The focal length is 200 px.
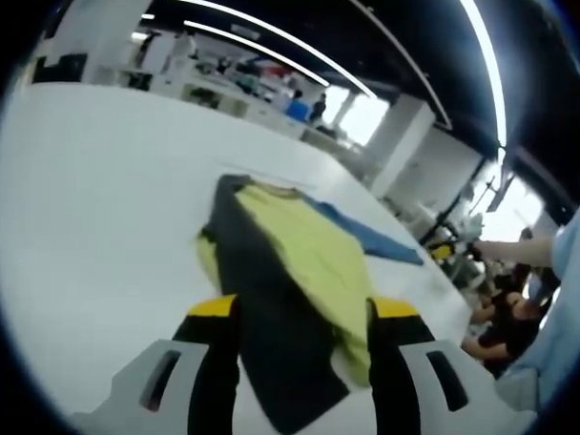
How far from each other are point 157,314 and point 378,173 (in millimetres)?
4376

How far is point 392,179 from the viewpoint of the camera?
162.71 inches

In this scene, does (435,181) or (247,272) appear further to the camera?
(435,181)

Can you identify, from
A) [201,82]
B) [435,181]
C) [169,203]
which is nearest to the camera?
[169,203]

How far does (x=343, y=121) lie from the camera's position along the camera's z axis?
5156mm

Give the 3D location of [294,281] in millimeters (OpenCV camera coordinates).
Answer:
(4, 74, 224)

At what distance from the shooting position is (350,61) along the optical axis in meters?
3.64

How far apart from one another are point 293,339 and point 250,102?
2.38m

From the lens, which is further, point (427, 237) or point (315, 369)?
point (427, 237)

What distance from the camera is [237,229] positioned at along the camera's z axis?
0.846ft

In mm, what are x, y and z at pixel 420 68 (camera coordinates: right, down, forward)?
(2194, -2574, 2214)

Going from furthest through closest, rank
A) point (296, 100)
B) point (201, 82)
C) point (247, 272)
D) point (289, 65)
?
point (289, 65)
point (296, 100)
point (201, 82)
point (247, 272)

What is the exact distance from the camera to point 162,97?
2.141 feet

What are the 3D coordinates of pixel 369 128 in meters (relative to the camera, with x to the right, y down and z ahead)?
(1.986, -2.252, 4.480)

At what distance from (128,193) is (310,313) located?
28.9 cm

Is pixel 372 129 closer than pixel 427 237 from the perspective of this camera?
No

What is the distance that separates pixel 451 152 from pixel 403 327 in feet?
16.79

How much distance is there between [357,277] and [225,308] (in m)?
0.27

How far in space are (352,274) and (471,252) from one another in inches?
16.54

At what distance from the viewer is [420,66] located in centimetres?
217.1

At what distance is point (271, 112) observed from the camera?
2145mm

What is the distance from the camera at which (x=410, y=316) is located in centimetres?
7.7

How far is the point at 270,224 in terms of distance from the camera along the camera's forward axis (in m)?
0.32
